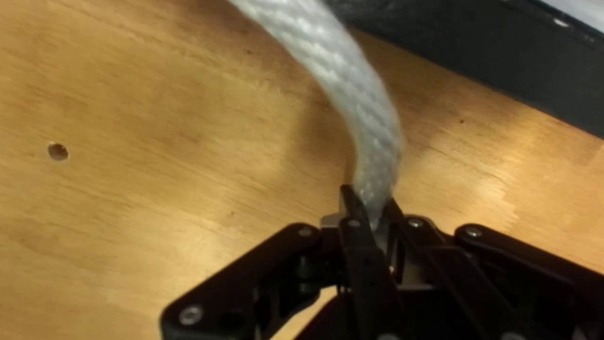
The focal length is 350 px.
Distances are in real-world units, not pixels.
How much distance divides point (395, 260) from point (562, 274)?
1.99 inches

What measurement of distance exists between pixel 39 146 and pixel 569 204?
0.953ft

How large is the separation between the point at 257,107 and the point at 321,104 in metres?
0.032

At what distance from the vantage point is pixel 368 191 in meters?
0.148

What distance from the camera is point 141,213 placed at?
0.192 metres

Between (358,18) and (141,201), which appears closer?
(358,18)

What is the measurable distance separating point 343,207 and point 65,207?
151 mm

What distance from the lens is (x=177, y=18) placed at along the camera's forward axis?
0.158 metres

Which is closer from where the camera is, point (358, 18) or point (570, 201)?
point (358, 18)

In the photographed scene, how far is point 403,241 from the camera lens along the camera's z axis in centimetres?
12.1

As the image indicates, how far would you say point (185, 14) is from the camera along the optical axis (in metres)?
0.157

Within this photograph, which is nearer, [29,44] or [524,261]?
[524,261]

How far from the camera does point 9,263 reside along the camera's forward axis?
0.199m

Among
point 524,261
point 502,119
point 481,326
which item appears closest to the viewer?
point 481,326

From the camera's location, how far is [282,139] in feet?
0.591

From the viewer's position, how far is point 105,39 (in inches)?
6.29

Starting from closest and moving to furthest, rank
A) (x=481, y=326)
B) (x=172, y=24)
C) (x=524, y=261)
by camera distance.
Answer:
(x=481, y=326) < (x=524, y=261) < (x=172, y=24)

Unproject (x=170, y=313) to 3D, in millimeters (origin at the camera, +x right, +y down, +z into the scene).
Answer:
(-31, 34, 83)

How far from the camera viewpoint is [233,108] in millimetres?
173

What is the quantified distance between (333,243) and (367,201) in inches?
1.41

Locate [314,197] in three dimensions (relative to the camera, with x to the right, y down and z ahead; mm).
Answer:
(7, 15, 193)

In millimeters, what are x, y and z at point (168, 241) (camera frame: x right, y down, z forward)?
(-76, 41, 199)

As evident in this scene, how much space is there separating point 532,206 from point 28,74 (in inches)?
10.72
